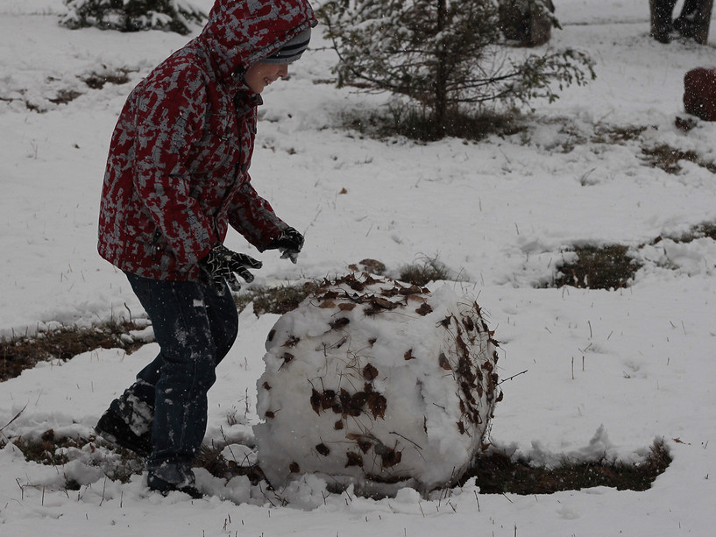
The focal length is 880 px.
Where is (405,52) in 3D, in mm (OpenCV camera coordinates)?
(546, -2492, 10213)

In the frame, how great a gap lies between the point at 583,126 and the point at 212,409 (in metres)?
7.97

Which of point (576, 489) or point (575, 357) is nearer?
point (576, 489)

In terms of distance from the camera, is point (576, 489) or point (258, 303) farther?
point (258, 303)

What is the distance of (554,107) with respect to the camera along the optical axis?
12059mm

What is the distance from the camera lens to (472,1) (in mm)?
9984

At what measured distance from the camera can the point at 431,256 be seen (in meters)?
7.26

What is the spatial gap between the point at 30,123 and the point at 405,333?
25.9 ft

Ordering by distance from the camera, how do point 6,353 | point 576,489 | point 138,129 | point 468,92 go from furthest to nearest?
1. point 468,92
2. point 6,353
3. point 576,489
4. point 138,129

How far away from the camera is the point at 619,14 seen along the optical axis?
70.8 feet

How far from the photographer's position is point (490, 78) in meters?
10.8

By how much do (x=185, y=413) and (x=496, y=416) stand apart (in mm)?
1817

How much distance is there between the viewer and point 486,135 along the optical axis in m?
10.9

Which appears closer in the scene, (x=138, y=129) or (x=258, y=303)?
(x=138, y=129)

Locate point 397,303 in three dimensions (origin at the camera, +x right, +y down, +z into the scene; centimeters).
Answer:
(17, 15, 385)

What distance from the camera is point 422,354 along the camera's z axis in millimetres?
3613

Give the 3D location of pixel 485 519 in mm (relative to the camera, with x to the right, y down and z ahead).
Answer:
(501, 988, 3453)

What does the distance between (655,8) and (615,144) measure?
27.1 ft

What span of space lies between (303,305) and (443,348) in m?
0.65

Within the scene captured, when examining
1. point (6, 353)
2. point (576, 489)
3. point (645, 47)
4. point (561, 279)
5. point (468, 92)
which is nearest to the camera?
point (576, 489)

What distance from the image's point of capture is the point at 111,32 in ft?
45.4

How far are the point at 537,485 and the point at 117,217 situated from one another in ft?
7.14

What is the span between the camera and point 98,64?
12244 mm
